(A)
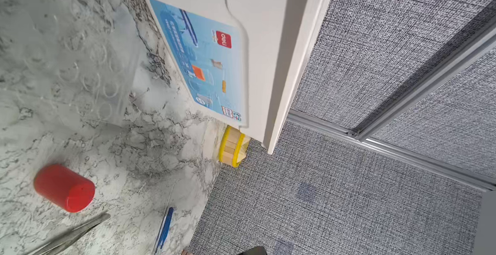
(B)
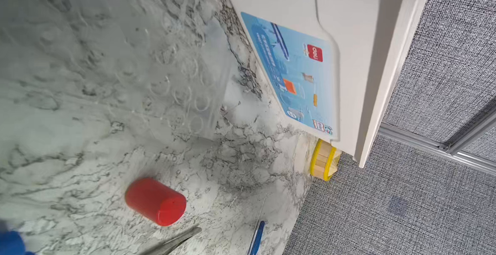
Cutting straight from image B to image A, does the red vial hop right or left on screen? Left.
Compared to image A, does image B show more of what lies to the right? No.
